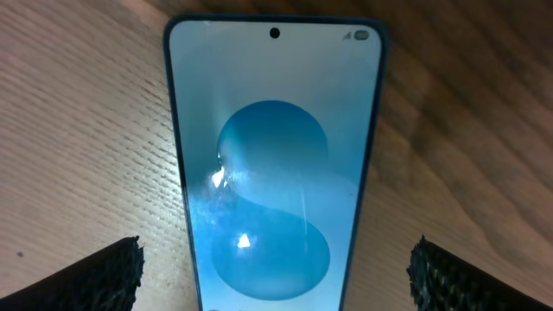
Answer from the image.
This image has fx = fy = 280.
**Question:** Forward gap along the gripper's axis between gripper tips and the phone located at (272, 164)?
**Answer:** 0.028 meters

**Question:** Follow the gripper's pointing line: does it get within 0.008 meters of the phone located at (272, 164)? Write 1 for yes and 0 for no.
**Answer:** 0

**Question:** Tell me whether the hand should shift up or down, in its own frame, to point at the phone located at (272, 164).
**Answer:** up

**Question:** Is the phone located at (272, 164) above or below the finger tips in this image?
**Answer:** above

